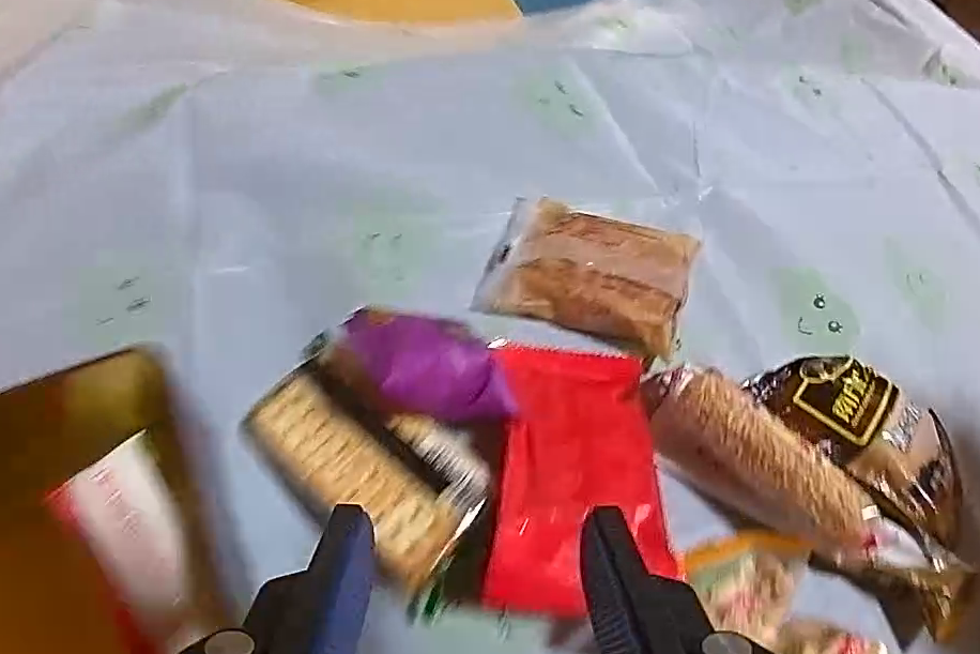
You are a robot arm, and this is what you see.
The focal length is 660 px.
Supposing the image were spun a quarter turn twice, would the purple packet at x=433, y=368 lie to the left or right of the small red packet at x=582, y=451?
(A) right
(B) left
A
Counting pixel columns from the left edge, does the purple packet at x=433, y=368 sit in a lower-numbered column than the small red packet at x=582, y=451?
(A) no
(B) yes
B
